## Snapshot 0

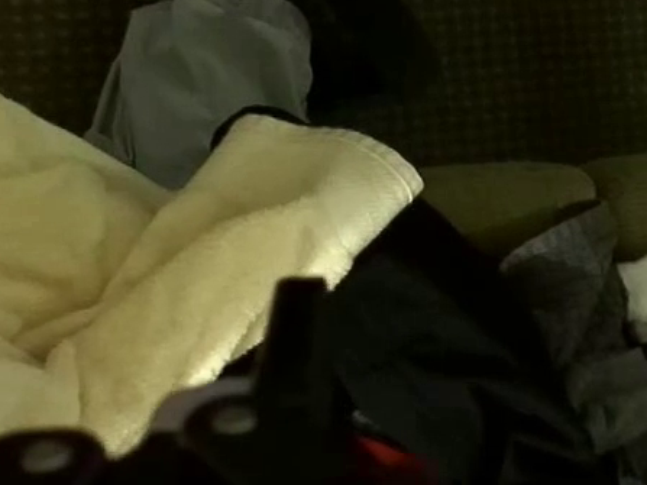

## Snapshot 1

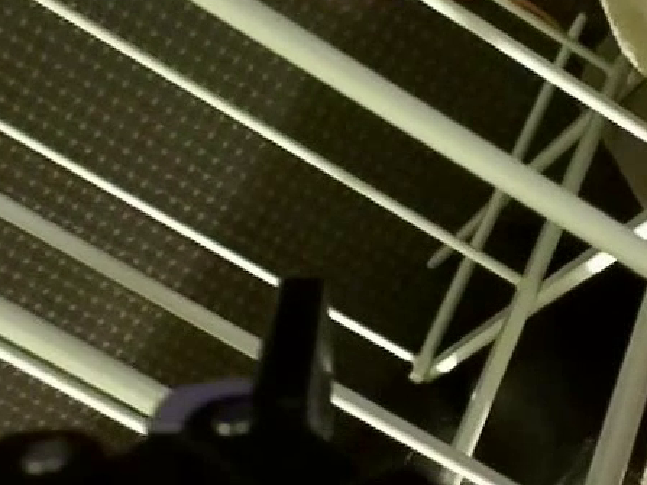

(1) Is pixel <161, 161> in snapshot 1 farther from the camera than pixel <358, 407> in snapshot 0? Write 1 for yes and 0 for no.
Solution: 1
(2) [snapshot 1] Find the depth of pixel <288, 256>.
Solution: 1378 mm.
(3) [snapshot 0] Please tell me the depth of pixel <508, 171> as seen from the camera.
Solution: 960 mm.
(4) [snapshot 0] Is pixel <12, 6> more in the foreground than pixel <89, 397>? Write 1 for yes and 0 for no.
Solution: 0
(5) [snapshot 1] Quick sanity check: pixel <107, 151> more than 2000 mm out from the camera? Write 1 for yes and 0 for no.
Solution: 0
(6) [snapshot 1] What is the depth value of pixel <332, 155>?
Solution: 1316 mm.
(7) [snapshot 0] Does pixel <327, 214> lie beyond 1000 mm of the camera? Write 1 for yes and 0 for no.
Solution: 0
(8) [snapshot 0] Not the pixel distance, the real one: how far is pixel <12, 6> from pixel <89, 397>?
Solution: 699 mm.
